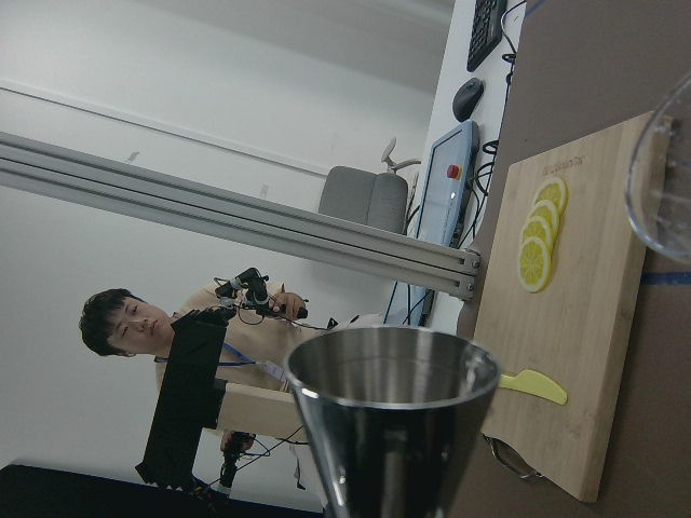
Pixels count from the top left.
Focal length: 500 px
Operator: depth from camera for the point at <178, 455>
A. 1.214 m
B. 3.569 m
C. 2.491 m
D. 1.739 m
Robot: A
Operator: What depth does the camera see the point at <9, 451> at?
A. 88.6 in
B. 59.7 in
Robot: A
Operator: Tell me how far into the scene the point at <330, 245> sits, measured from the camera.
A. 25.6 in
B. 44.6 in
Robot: A
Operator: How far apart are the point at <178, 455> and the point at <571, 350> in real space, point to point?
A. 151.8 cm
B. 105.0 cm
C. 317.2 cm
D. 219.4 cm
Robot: B
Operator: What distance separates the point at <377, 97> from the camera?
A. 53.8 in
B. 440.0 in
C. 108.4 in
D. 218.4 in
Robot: C
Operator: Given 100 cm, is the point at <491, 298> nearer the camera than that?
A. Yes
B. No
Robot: A
